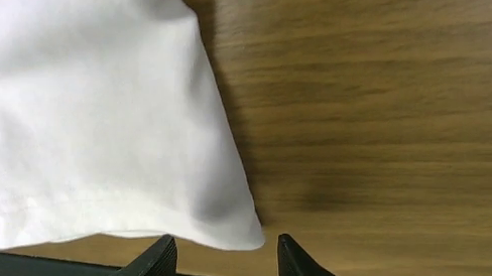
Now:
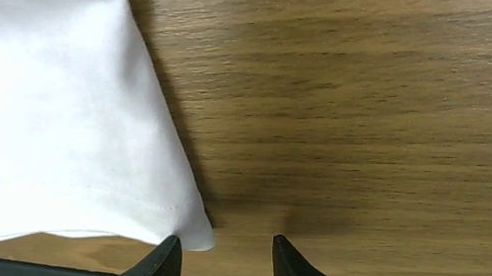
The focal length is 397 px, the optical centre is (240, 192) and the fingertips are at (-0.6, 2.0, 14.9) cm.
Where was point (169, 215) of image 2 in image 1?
[221, 215]
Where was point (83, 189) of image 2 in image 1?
[142, 193]
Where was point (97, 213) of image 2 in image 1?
[153, 214]
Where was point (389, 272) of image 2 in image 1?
[435, 266]
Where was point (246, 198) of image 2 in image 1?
[297, 197]
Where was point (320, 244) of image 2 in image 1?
[366, 239]
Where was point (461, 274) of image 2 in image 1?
out of view
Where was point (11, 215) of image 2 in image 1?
[76, 218]
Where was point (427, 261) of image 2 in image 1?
[474, 254]
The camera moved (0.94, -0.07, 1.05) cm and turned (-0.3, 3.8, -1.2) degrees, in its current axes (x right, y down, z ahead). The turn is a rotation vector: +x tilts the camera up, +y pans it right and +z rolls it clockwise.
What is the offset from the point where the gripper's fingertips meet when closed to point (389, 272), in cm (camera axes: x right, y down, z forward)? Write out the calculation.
In image 1: (435, 266)
Lens distortion: small
Without the rotation = (435, 266) rotated by (0.3, -3.8, 1.2) degrees = (402, 265)
Disparity in x = 402 − 389 = 13 px
Pixels from centre = 402 − 240 = 162 px
Depth = (focal length × move right − pixels from centre × move ahead) ÷ disparity = (397 × 0.94 − 162 × 1.05) ÷ 13 = (373.18 − 170.1) ÷ 13 = 203.08 ÷ 13 = 15.6 cm
Right of the camera = (x − centre x) × depth ÷ focal length = (389 − 240) × 15.6 ÷ 397 = 5.9 cm
Down from the camera = (y − centre y) × depth ÷ focal length = (272 − 192) × 15.6 ÷ 397 = 3.1 cm
From the fingertips = (right, down, depth) − fingertips = (5.9, 3.1, 15.6) − (-0.6, 2.0, 14.9) = (6.5, 1.1, 0.7) cm
Would the fingertips close on that exact spot? no
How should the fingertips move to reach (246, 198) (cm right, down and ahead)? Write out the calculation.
In image 1: (297, 197)
Lens distortion: small
Without the rotation = (297, 197) rotated by (0.3, -3.8, 1.2) degrees = (270, 196)
Disparity in x = 270 − 246 = 24 px
Pixels from centre = 270 − 240 = 30 px
Depth = (focal length × move right − pixels from centre × move ahead) ÷ disparity = (397 × 0.94 − 30 × 1.05) ÷ 24 = (373.18 − 31.5) ÷ 24 = 341.68 ÷ 24 = 14.2 cm
Right of the camera = (x − centre x) × depth ÷ focal length = (246 − 240) × 14.2 ÷ 397 = 0.2 cm
Down from the camera = (y − centre y) × depth ÷ focal length = (198 − 192) × 14.2 ÷ 397 = 0.2 cm
From the fingertips = (right, down, depth) − fingertips = (0.2, 0.2, 14.2) − (-0.6, 2.0, 14.9) = (0.8, -1.8, -0.7) cm
Would the fingertips close on that exact spot? maybe
